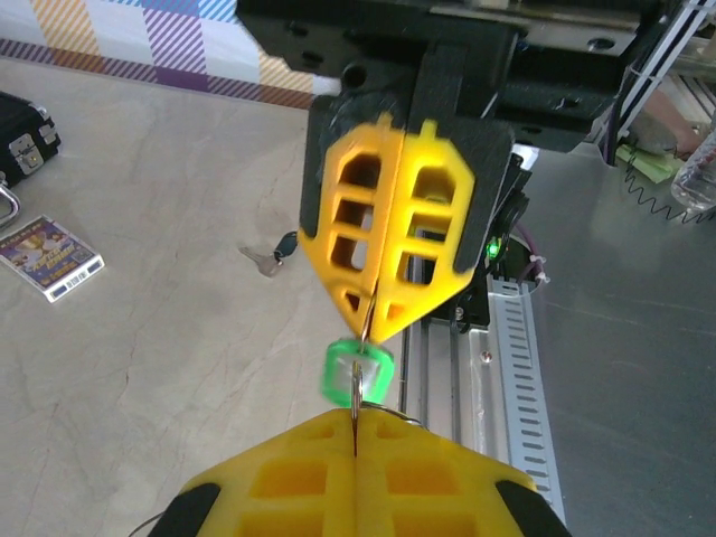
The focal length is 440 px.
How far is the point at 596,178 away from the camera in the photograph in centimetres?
64.2

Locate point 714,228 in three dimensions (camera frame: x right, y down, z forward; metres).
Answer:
(0.499, -0.057, 0.599)

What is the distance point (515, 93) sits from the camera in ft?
0.405

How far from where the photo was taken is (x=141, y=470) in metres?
0.332

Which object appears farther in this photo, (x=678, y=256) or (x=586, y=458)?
(x=678, y=256)

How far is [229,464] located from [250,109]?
2.139 feet

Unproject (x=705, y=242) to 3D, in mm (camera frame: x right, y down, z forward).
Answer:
(471, -37, 579)

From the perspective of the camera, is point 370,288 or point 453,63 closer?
point 453,63

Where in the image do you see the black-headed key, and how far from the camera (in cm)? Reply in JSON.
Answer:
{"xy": [283, 247], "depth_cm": 47.7}

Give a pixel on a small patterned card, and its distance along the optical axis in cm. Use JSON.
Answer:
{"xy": [50, 257], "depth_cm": 42.0}

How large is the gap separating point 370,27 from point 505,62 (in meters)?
0.033

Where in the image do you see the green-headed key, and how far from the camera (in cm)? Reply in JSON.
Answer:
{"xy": [358, 374], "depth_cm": 10.5}

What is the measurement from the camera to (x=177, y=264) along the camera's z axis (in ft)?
1.497

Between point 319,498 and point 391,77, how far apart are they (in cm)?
9.5

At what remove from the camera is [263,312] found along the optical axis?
1.418 ft

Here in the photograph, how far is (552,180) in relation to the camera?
0.625 metres

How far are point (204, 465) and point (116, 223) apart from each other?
0.940ft

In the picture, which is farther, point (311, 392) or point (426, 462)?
point (311, 392)

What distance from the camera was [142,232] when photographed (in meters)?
0.477

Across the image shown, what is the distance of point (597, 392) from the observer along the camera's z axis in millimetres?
421
